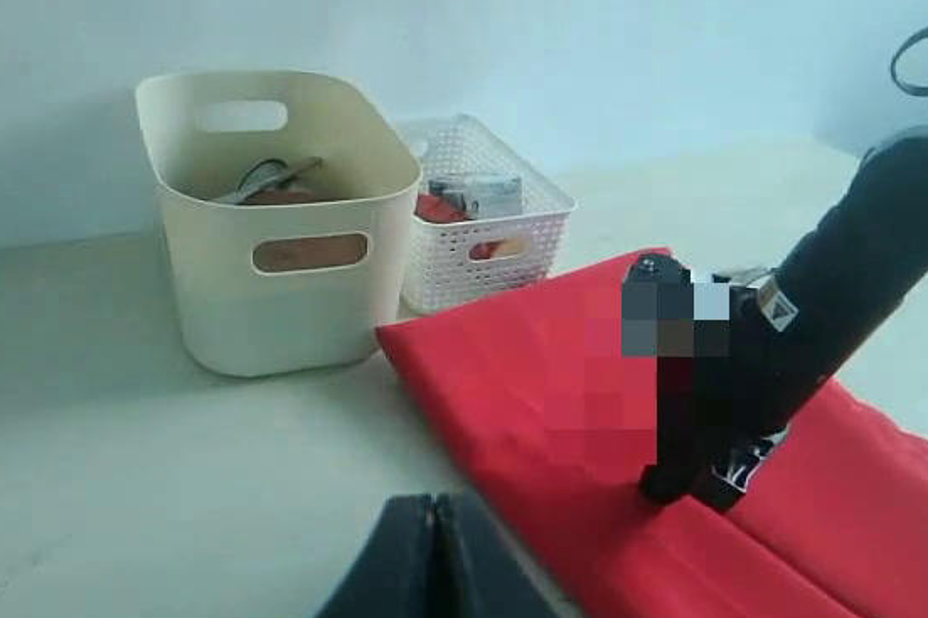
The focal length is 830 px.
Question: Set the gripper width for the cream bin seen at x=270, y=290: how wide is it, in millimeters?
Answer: 167 mm

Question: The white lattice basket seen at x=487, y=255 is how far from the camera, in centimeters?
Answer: 66.9 cm

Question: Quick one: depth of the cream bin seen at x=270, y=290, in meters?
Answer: 0.544 m

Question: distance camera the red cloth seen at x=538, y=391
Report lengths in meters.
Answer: 0.600 m

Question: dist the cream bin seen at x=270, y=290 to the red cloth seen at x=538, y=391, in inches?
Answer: 8.0 in

